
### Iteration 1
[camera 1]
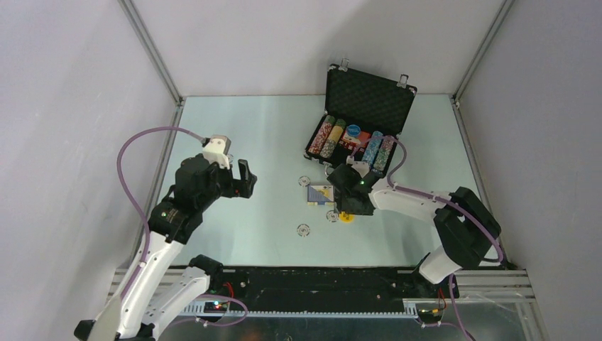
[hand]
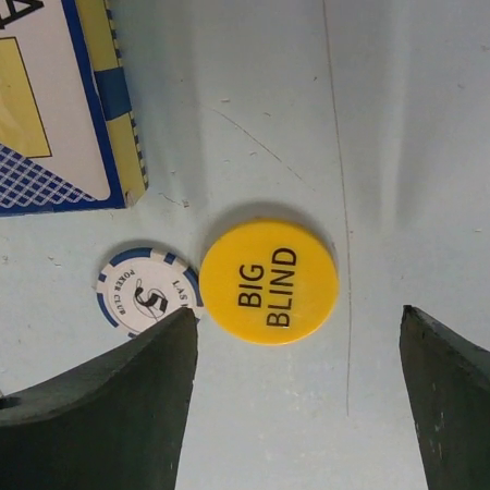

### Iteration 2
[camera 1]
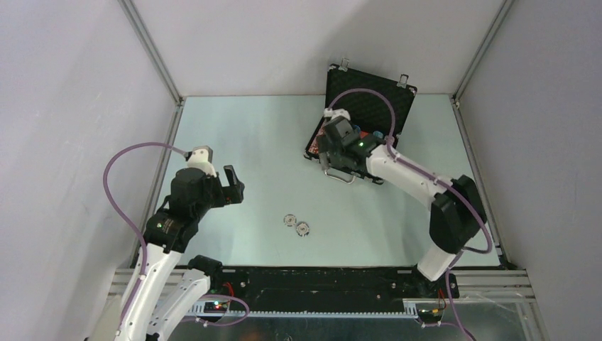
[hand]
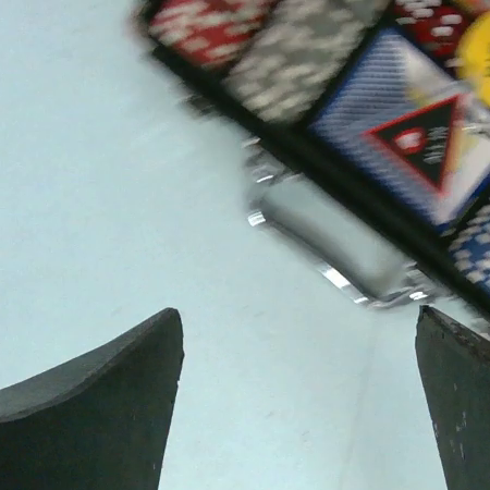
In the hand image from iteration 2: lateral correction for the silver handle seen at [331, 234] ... Right.
